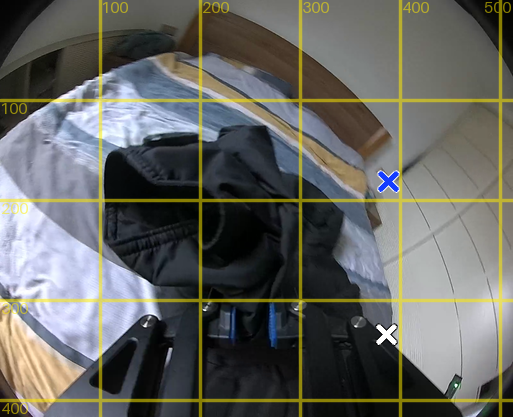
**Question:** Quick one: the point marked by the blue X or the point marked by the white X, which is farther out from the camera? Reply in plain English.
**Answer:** Seen from the camera, of the point marked by the white X and the point marked by the blue X the further one is the point marked by the blue X.

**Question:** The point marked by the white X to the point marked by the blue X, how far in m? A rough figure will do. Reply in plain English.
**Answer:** The Euclidean distance from the point marked by the white X to the point marked by the blue X measures 1.62 metres.

